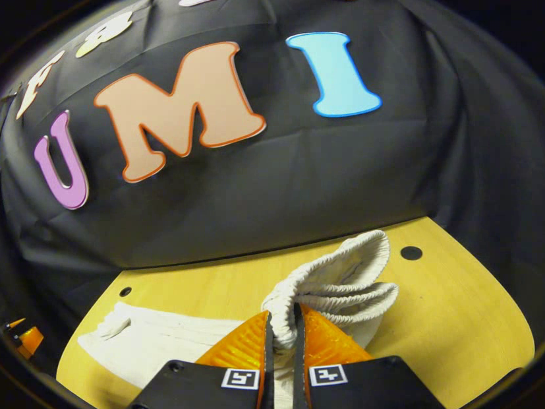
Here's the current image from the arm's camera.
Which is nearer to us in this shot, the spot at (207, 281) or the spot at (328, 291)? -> spot at (328, 291)
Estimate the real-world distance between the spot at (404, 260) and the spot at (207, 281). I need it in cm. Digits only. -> 48.0
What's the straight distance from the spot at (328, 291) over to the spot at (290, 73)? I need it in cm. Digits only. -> 49.9
